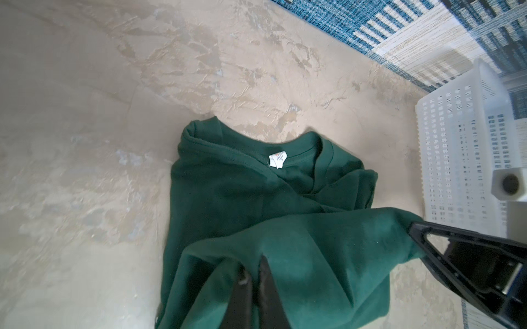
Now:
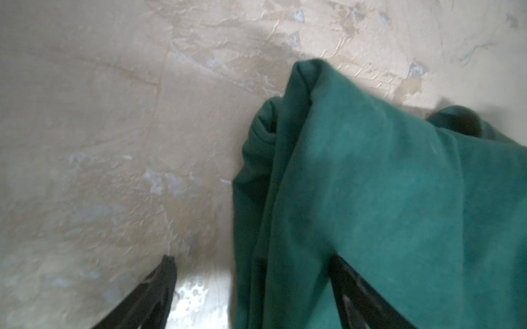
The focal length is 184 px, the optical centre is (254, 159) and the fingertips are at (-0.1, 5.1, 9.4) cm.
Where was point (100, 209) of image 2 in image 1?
[86, 169]
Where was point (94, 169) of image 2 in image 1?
[85, 146]
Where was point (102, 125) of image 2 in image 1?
[93, 122]
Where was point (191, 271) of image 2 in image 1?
[141, 211]
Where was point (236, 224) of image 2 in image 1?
[172, 187]
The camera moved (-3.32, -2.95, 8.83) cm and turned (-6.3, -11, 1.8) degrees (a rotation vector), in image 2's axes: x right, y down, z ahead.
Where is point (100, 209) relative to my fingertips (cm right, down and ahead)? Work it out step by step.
Match in image 1: (86, 169)
Lens distortion: small
Without the rotation = (86, 169) rotated by (6.3, 11, -1.8) degrees = (142, 153)
Shift in y = 153 - 209 = -56 px
Pixels from centre = 153 - 159 = -6 px
Depth = (focal length · move down - pixels from centre · move ahead) / shift = (184 · (-2.95) - (-6) · 8.83) / (-56) = (-542.8 - (-52.98)) / (-56) = -489.82 / (-56) = 8.7 cm
Right of the camera ≈ -7.3 cm
Down from the camera ≈ 2.2 cm
From the fingertips = (right, down, depth) - fingertips = (-7.3, 2.2, 8.7) - (-0.1, 5.1, 9.4) = (-7.2, -2.9, -0.7) cm
If I closed now, would that point be between the fingertips? no
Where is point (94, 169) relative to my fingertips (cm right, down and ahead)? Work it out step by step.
Match in image 1: (85, 146)
Lens distortion: small
Without the rotation = (85, 146) rotated by (6.3, 11, -1.8) degrees = (139, 133)
Shift in x = 139 - 94 = 45 px
Pixels from centre = 139 - 254 = -115 px
Depth = (focal length · move right - pixels from centre · move ahead) / shift = (184 · (-3.32) - (-115) · 8.83) / 45 = (-610.88 - (-1015.45)) / 45 = 404.57 / 45 = 9.0 cm
Right of the camera = (x - centre x) · depth / focal length = (94 - 254) · 9.0 / 184 = -7.8 cm
Down from the camera = (y - centre y) · depth / focal length = (169 - 159) · 9.0 / 184 = 0.5 cm
From the fingertips = (right, down, depth) - fingertips = (-7.8, 0.5, 9.0) - (-0.1, 5.1, 9.4) = (-7.7, -4.6, -0.4) cm
If I closed now, would that point be between the fingertips? no
